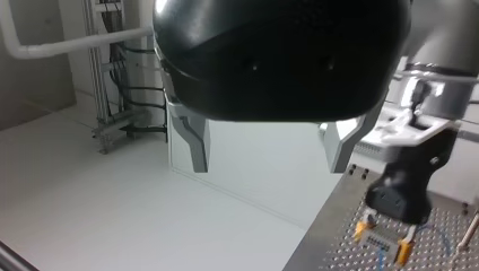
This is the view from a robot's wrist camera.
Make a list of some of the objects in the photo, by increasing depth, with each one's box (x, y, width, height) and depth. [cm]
1. metal rod: [395, 70, 84, 15], 36.0 cm
2. white pipe: [0, 0, 153, 59], 148.7 cm
3. metal rod: [82, 0, 26, 124], 182.0 cm
4. metal rod: [102, 61, 22, 11], 193.6 cm
5. metal rod: [114, 0, 19, 110], 208.0 cm
6. metal rod: [93, 110, 54, 24], 211.3 cm

